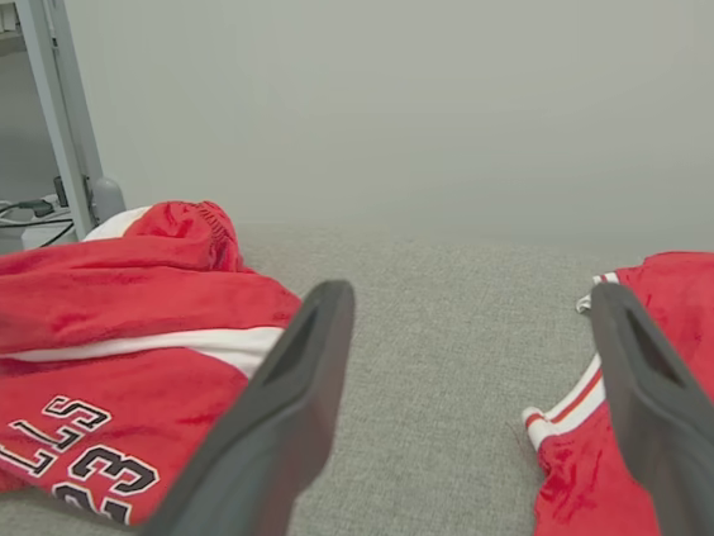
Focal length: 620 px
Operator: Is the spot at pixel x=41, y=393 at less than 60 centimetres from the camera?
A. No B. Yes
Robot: B
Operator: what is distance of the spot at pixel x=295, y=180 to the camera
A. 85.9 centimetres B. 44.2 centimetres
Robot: A
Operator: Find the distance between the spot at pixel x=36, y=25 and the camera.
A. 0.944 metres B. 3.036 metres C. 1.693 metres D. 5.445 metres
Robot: A
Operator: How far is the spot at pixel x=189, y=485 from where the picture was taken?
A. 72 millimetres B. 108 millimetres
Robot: A
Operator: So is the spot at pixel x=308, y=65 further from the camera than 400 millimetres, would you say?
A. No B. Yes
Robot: B
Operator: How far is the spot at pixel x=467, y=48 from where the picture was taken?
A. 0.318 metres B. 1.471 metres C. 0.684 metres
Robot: C
